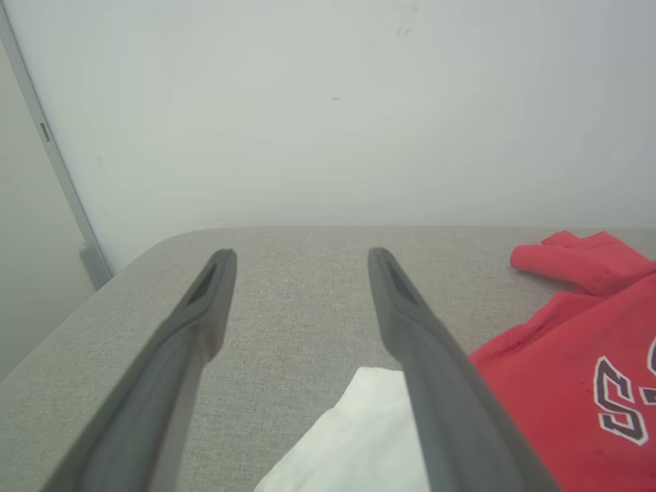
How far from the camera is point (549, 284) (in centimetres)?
33.5

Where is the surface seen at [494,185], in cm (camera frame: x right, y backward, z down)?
(29.8, -60.4, -10.9)

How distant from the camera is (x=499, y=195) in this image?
0.611 m

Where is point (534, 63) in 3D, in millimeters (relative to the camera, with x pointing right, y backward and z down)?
(315, -500, -279)

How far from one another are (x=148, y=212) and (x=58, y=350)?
0.487 meters

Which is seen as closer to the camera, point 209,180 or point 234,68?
point 234,68

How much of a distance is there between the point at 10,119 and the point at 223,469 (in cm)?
76.2

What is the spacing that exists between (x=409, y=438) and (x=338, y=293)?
0.154 metres

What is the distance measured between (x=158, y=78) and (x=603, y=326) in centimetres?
71.9

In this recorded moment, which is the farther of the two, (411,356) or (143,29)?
(143,29)

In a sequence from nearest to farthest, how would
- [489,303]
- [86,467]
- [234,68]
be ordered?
[86,467] < [489,303] < [234,68]

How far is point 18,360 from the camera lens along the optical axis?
0.637m

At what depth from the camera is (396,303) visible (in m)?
0.082

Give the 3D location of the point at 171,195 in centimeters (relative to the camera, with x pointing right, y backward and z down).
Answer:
(-34.7, -71.6, -11.2)

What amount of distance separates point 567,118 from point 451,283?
0.402m

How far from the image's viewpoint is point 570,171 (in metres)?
0.574

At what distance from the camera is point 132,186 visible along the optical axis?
2.363 ft

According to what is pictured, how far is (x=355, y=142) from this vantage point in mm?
600

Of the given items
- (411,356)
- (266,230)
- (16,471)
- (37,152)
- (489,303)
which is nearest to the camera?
(411,356)

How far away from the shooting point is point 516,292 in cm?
32.7

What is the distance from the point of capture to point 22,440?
23.6cm

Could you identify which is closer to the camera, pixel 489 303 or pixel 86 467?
pixel 86 467

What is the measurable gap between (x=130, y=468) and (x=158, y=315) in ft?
1.078
